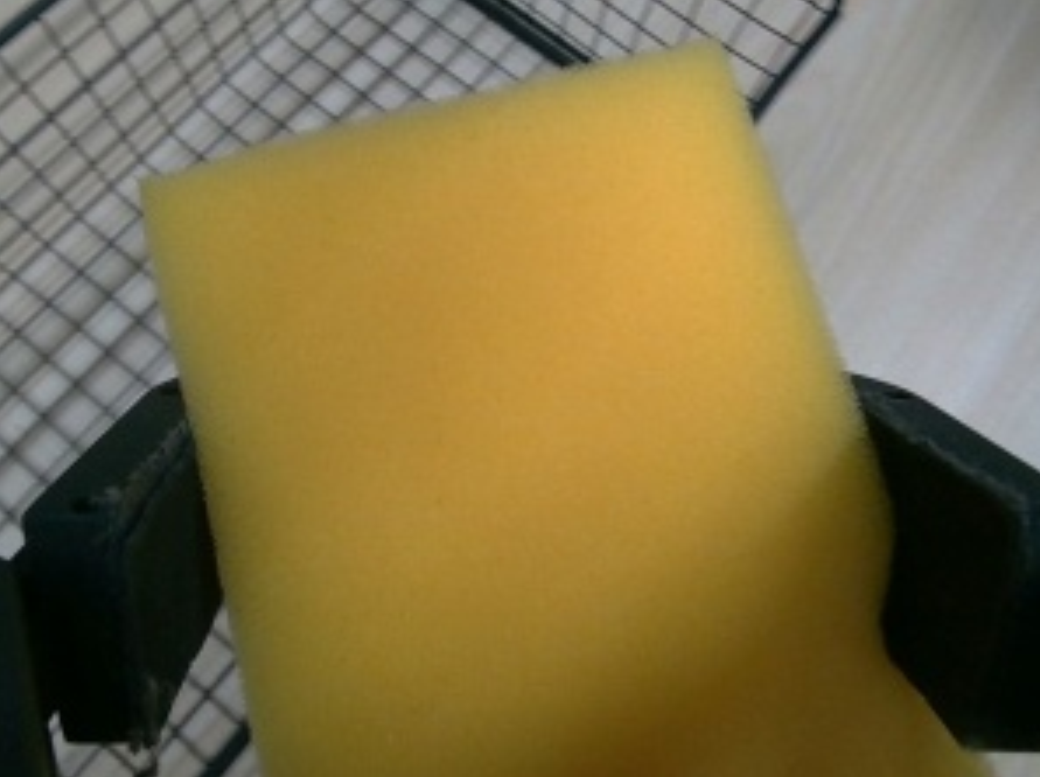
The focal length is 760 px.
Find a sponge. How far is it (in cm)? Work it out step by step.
Position in the image: (551, 509)
Opposite edges: (220, 541), (853, 406)
Size in pixels = √((853 − 220)² + (541 − 406)²) = 647 px
True size ≈ 6.8 cm
Distance from the camera = focal length × true size ÷ size in pixels = 760 × 6.8 ÷ 647 = 8.0 cm
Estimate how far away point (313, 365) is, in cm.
7.8
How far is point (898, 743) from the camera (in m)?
0.077
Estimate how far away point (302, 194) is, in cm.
8.1
